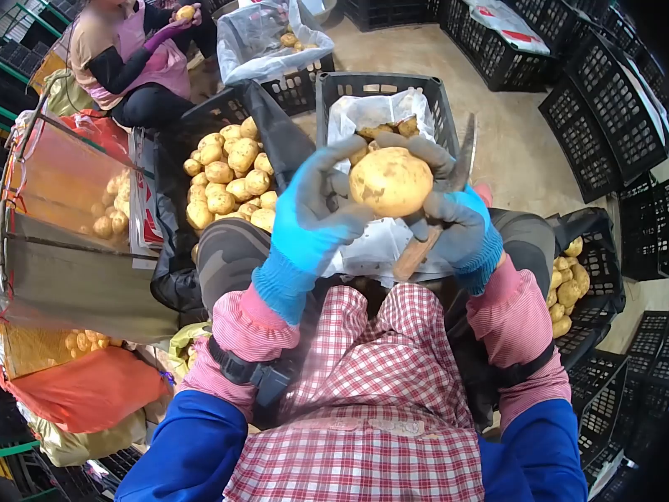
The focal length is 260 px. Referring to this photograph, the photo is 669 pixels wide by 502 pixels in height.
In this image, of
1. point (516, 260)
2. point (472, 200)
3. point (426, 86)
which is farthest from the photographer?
point (426, 86)

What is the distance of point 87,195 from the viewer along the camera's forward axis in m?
0.581

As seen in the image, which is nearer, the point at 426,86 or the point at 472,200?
the point at 472,200

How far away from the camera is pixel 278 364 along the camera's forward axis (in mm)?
276

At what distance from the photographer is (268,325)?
26.7 centimetres

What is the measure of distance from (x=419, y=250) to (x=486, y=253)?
7.7 cm

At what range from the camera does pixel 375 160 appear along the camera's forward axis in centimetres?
20.6

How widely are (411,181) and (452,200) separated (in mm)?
47

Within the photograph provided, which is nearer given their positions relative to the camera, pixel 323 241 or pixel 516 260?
pixel 323 241

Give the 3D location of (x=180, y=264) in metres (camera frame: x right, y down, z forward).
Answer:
(-0.361, 0.033, 0.529)

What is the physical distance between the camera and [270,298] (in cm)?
24.8

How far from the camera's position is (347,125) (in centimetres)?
58.7

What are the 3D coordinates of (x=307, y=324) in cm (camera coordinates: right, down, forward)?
(-4.0, 11.3, 38.2)

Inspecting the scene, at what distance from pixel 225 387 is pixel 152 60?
3.383 feet

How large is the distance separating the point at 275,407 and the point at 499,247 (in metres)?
0.373

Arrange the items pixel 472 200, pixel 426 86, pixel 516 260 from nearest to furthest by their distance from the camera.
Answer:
pixel 472 200 < pixel 516 260 < pixel 426 86

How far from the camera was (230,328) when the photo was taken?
27.0 cm

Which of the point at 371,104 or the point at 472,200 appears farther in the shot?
the point at 371,104

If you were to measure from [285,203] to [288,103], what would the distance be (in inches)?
28.46

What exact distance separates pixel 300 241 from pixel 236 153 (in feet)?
1.658

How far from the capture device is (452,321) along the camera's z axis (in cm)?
37.5

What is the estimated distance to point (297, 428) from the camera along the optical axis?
0.724ft

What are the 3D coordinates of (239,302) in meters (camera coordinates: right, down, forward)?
(-0.107, 0.059, 0.273)
